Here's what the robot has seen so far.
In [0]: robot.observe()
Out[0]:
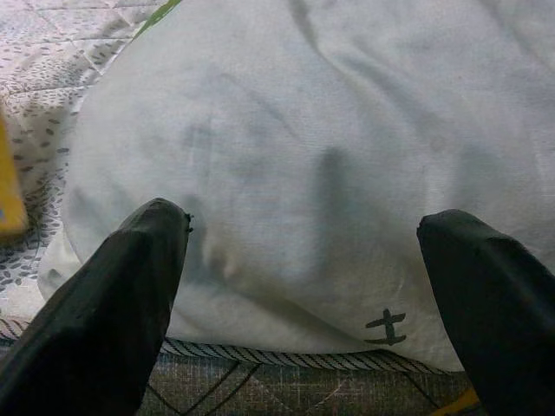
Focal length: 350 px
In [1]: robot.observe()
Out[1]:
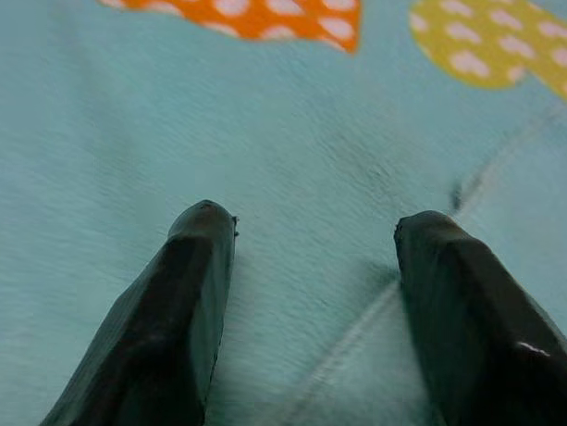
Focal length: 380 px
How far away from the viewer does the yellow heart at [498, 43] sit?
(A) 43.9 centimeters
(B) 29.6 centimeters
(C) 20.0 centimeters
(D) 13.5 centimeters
C
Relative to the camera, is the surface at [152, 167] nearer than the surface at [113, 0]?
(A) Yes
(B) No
A
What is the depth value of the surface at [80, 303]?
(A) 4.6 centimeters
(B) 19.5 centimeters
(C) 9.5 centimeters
C
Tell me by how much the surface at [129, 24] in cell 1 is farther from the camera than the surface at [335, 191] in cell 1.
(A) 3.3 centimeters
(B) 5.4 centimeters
A
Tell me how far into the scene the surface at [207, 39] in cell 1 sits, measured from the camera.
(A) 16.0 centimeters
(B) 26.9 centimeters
A
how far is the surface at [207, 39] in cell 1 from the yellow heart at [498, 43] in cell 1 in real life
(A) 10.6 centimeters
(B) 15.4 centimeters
B
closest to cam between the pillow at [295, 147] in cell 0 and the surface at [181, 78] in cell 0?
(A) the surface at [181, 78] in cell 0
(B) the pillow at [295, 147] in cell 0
B
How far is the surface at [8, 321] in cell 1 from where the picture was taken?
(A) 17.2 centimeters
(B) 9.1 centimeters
B
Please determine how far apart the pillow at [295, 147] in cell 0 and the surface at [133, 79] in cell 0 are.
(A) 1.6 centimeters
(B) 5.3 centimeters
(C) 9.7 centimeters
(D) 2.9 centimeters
C
